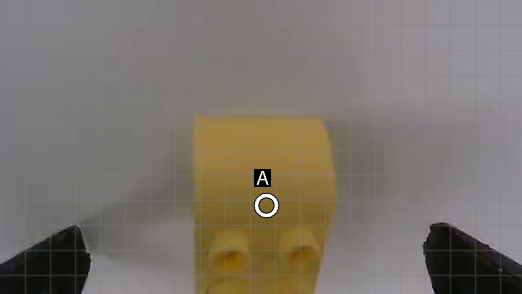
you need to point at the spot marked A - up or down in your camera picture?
Up

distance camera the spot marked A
3.0 inches

